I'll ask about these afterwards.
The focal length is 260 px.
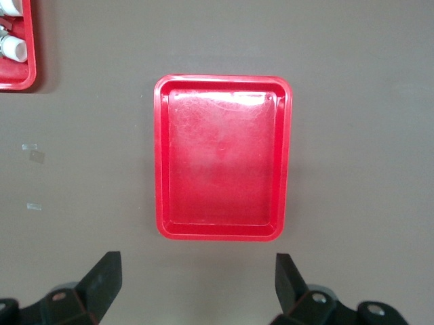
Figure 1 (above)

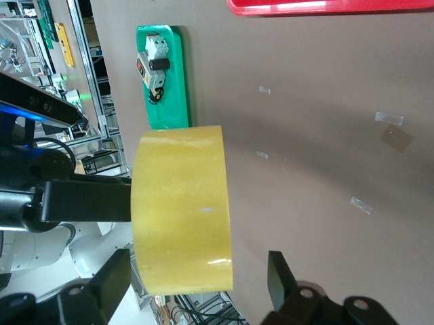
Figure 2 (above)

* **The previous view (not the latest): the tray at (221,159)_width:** 10.4 inches
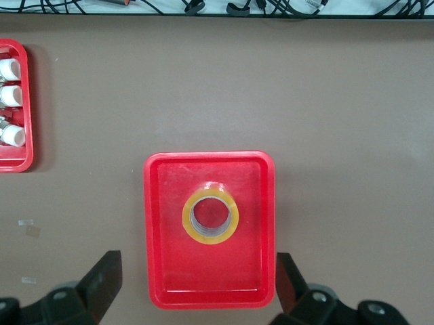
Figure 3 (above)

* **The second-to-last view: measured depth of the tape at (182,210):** 6.0 inches
